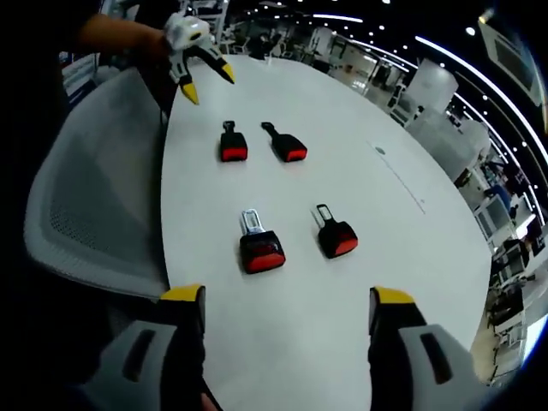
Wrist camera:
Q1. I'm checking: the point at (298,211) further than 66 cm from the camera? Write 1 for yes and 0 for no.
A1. 0

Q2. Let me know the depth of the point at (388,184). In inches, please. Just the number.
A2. 15.6

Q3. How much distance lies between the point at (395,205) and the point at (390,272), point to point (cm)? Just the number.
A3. 17.5

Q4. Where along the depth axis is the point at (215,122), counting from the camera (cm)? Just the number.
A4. 38.4

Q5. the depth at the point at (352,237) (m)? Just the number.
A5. 0.242

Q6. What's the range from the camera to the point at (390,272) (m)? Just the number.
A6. 0.252

